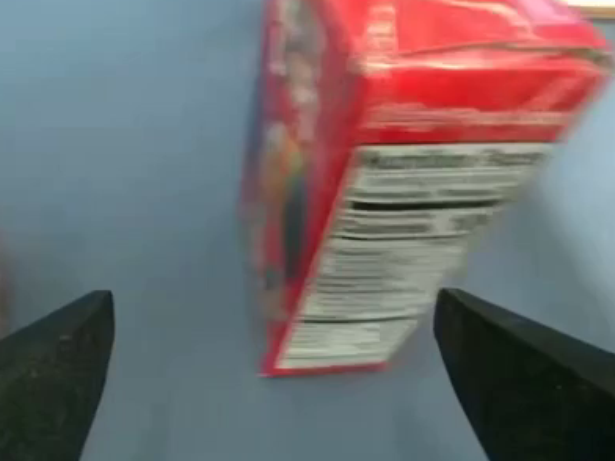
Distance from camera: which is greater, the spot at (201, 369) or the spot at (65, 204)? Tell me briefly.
The spot at (65, 204).

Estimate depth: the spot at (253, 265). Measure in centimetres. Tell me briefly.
18.7 cm from the camera.

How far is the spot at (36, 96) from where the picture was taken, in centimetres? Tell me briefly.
Around 22.6 cm.

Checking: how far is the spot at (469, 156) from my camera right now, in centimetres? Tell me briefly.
Somewhere near 9.1 cm.

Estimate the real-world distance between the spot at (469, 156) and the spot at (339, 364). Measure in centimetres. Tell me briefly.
roughly 9.6 cm

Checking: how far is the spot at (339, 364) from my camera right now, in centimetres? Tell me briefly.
16.7 cm from the camera.

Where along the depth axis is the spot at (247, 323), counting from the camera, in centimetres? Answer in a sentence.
I'd estimate 18.1 cm.

